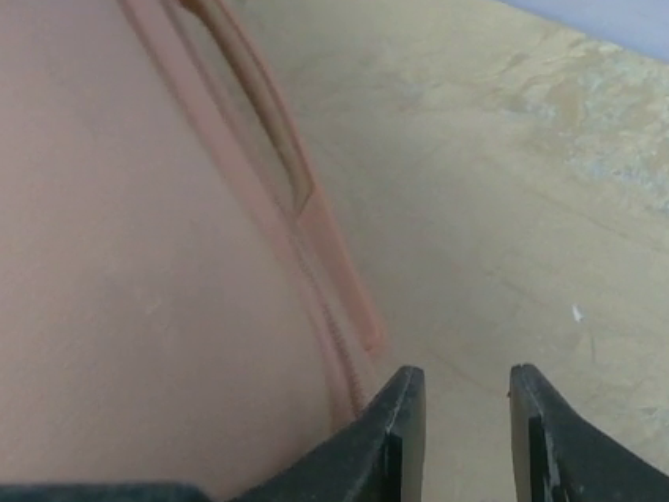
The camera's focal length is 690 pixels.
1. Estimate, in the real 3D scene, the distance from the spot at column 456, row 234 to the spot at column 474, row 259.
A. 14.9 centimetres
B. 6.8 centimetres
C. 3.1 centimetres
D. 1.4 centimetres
D
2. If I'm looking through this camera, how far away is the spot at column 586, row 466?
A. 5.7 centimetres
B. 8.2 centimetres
B
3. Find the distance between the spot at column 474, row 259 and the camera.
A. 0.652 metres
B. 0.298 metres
B
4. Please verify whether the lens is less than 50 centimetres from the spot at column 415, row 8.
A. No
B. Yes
B
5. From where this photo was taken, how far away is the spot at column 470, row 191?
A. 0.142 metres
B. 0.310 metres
B
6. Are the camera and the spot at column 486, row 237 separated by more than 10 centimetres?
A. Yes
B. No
A
